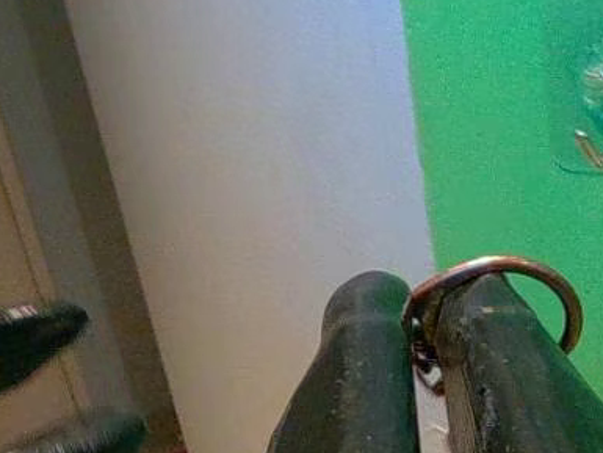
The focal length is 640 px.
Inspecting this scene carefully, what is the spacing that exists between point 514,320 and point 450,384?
0.041 feet

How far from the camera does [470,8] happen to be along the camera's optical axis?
21.4 centimetres

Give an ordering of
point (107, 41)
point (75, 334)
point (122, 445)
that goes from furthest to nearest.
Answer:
1. point (107, 41)
2. point (75, 334)
3. point (122, 445)

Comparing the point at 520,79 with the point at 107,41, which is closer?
the point at 520,79

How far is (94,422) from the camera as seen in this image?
16.1 cm

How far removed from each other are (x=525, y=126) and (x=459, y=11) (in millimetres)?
49

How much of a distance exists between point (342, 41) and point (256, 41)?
112 mm

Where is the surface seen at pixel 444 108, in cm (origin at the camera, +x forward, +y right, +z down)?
(24.0, 5.5, -4.5)

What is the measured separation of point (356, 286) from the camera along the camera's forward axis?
0.302 ft

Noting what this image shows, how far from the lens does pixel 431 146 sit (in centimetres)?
25.3

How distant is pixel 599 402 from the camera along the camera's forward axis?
6.7 centimetres

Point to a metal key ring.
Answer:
(503, 265)

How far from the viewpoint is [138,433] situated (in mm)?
164

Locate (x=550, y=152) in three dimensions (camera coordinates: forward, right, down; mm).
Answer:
(194, 79, -23)

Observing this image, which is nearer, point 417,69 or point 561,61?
point 561,61

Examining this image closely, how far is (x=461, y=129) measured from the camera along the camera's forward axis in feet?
0.763

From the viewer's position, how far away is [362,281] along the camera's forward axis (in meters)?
0.094
